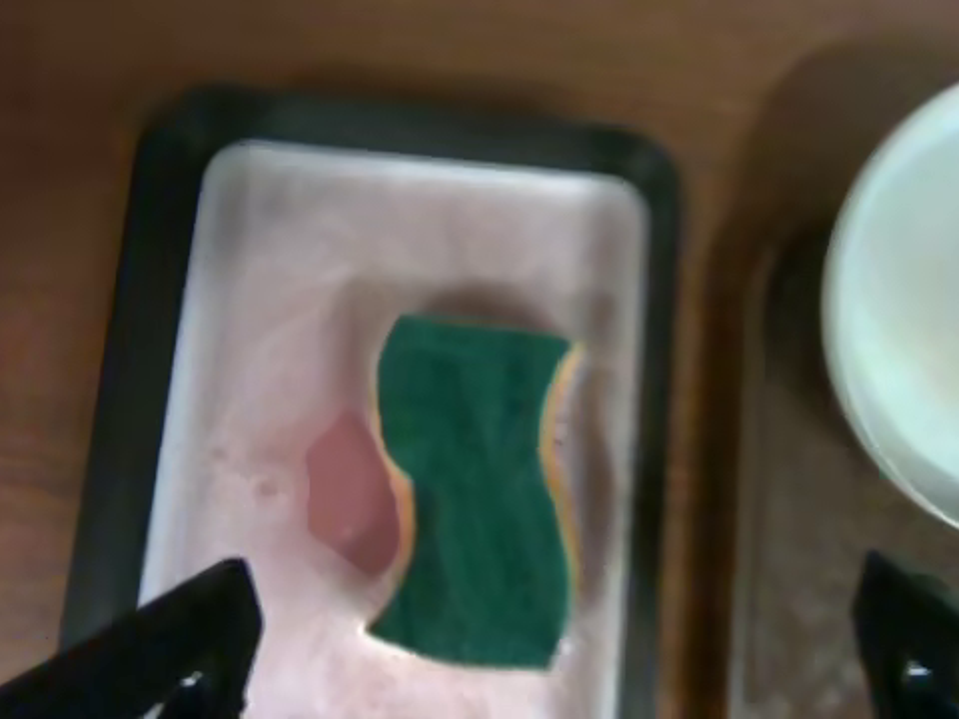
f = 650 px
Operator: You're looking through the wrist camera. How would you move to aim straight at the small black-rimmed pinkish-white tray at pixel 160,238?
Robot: left 0.151 metres, then up 0.006 metres
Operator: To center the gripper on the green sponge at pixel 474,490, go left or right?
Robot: left
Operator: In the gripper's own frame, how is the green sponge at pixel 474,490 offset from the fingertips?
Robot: left 0.029 metres, then down 0.065 metres, then forward 0.108 metres
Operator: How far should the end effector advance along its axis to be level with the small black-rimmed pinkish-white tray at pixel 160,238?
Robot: 0.168 metres
